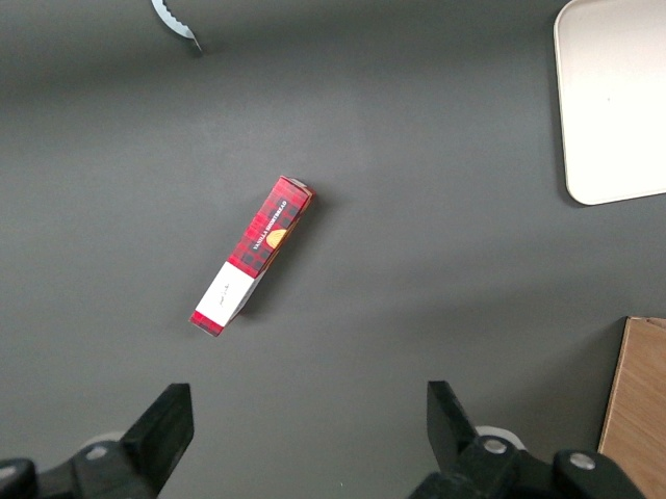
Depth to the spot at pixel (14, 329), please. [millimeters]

About 579 millimeters.

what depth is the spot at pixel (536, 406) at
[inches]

About 23.2 inches.

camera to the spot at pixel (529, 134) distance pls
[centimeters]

About 52.6 centimeters.

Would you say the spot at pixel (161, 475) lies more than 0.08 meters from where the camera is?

Yep.

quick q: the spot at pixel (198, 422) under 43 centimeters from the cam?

Nope.

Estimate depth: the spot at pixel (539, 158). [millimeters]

About 531 millimeters.

